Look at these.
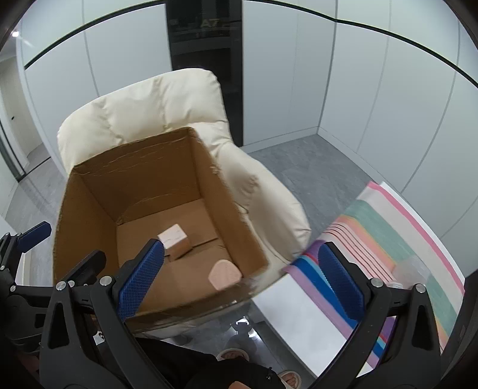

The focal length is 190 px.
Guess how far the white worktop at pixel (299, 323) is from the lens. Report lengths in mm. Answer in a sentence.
The white worktop at pixel (299, 323) sits 258 millimetres from the camera.
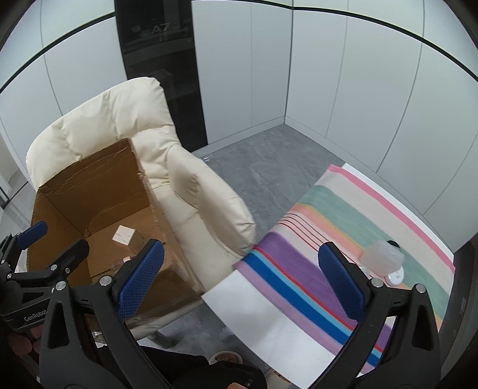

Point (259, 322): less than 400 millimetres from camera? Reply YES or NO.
YES
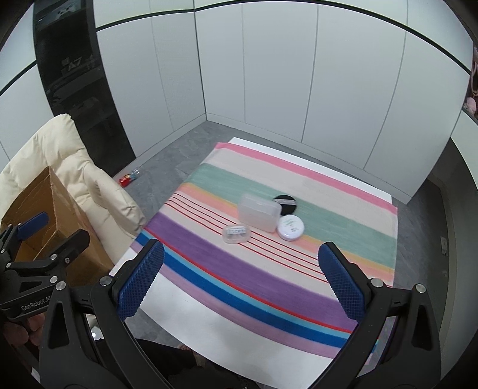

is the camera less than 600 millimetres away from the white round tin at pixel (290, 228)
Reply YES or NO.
YES
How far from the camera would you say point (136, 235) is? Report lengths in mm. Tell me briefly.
Point (136, 235) is at a depth of 408 millimetres.
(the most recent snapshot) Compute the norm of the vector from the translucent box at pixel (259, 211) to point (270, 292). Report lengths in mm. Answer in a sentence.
distance from the translucent box at pixel (259, 211) to point (270, 292) is roughly 148 millimetres
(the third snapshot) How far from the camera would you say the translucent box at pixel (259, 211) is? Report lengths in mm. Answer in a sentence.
In camera coordinates, the translucent box at pixel (259, 211) has a depth of 321 millimetres.
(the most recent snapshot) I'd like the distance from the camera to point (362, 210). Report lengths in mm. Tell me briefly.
The distance between the lens and point (362, 210) is 394 millimetres.
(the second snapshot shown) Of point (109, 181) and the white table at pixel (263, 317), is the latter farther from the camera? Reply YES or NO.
NO
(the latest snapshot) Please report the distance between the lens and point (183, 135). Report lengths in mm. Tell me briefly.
Measured from the camera, point (183, 135) is 1451 millimetres away.
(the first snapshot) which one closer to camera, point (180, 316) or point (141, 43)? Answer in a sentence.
Point (180, 316) and point (141, 43) differ in depth, and the closer of them is point (180, 316).
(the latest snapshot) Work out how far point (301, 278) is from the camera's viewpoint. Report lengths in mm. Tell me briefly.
Looking through the camera, point (301, 278) is about 308 millimetres away.
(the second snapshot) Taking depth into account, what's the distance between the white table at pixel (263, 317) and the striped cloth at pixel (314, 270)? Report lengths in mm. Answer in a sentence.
The direct distance between the white table at pixel (263, 317) and the striped cloth at pixel (314, 270) works out to 134 millimetres.
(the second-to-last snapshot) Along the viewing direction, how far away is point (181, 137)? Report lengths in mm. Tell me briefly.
In camera coordinates, point (181, 137) has a depth of 1063 millimetres.
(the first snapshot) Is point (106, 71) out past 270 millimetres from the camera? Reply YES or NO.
YES
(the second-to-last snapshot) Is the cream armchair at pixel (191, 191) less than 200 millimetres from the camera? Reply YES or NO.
NO
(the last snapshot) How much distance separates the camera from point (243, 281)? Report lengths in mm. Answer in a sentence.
Seen from the camera, point (243, 281) lies at a depth of 312 millimetres.
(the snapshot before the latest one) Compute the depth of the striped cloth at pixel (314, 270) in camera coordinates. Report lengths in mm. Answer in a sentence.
The camera sees the striped cloth at pixel (314, 270) at a depth of 318 millimetres.
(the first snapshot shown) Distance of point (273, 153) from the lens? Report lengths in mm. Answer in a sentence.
Relative to the camera, point (273, 153) sits at a depth of 1306 millimetres.
